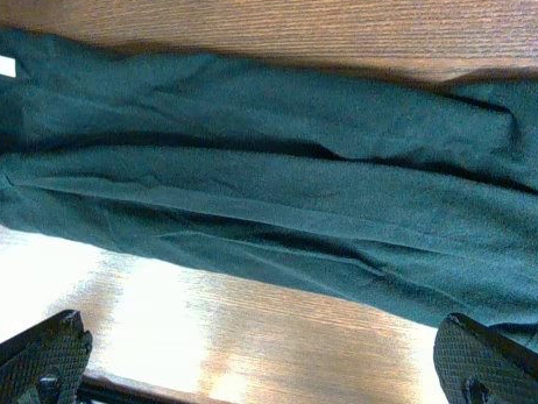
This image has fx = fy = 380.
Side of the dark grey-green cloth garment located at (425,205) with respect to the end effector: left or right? Right.
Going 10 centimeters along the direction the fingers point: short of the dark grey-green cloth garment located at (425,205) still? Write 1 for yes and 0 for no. 1
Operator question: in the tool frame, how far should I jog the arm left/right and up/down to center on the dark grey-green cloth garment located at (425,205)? 10.6 centimeters right, 3.8 centimeters down.
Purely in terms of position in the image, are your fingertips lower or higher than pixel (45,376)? Higher.
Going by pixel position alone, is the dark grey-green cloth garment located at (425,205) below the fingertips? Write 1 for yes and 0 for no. 0.
